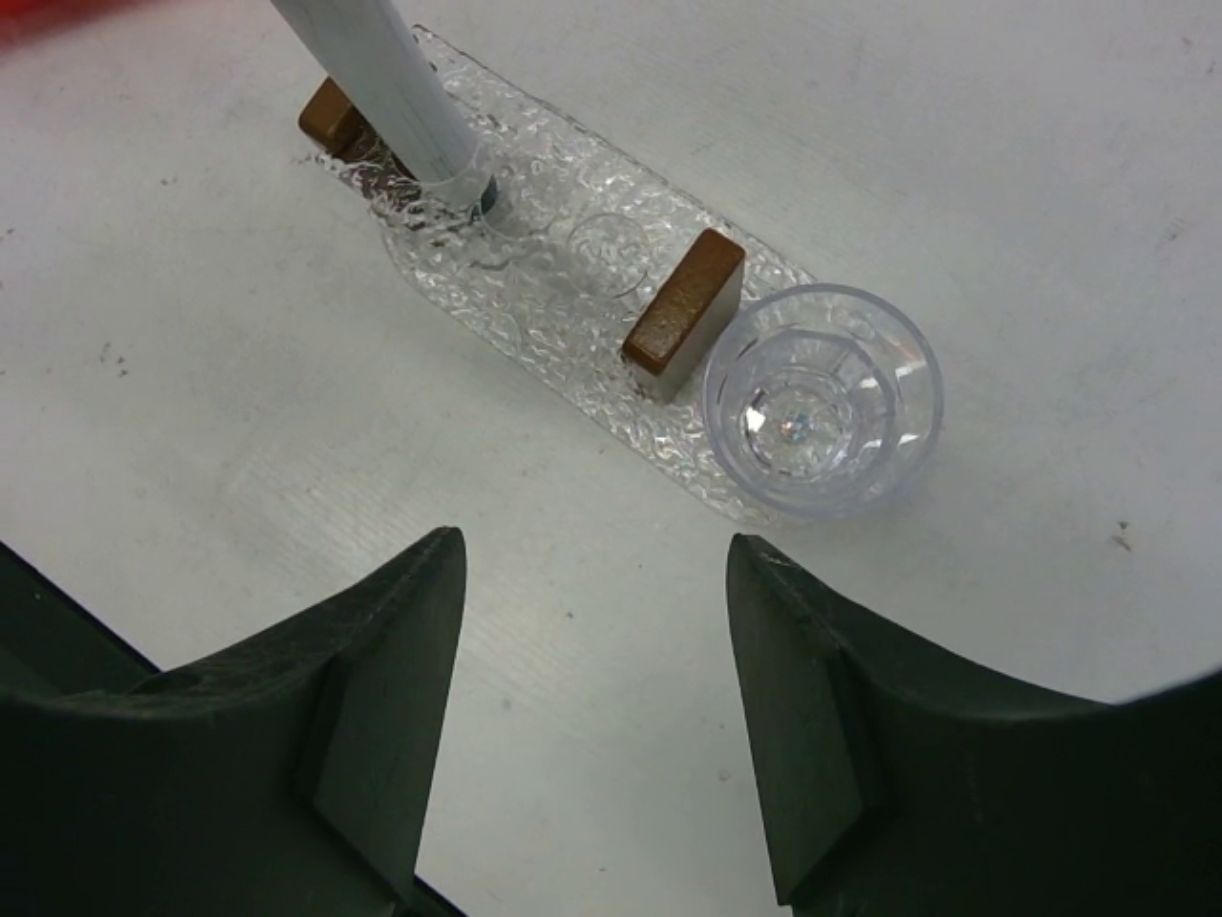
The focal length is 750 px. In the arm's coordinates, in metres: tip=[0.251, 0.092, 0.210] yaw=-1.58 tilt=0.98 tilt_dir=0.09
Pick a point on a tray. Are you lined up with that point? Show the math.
Tray: at (535, 316)
Spot straight below the gripper: (658, 542)
Gap right in the picture ≈ -0.061 m
Gap up in the picture ≈ 0.111 m
Picture right, in the arm's axes = (cos(yaw), sin(yaw)) = (cos(-1.58), sin(-1.58)) = (-0.009, -1.000)
Picture up, in the arm's axes = (-sin(yaw), cos(yaw)) = (1.000, -0.009)
Move = gap right × picture right + gap up × picture up = -0.061 × (-0.009, -1.000) + 0.111 × (1.000, -0.009) = (0.112, 0.060) m
Target = tip + move = (0.251, 0.092) + (0.112, 0.060) = (0.363, 0.152) m
Distance to move = √(0.112² + 0.060²) = 0.127 m
Lined up (within 0.02 m)? 0.127 ≥ 0.02, so no
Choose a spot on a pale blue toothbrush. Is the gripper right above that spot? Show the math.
Pale blue toothbrush: at (392, 86)
Spot straight below the gripper: (658, 542)
Gap right in the picture ≈ -0.085 m
Gap up in the picture ≈ 0.158 m
Picture right, in the arm's axes = (cos(yaw), sin(yaw)) = (cos(-1.58), sin(-1.58)) = (-0.009, -1.000)
Picture up, in the arm's axes = (-sin(yaw), cos(yaw)) = (1.000, -0.009)
Move = gap right × picture right + gap up × picture up = -0.085 × (-0.009, -1.000) + 0.158 × (1.000, -0.009) = (0.159, 0.084) m
Target = tip + move = (0.251, 0.092) + (0.159, 0.084) = (0.410, 0.176) m
Distance to move = √(0.159² + 0.084²) = 0.180 m
Lined up (within 0.02 m)? 0.180 ≥ 0.02, so no
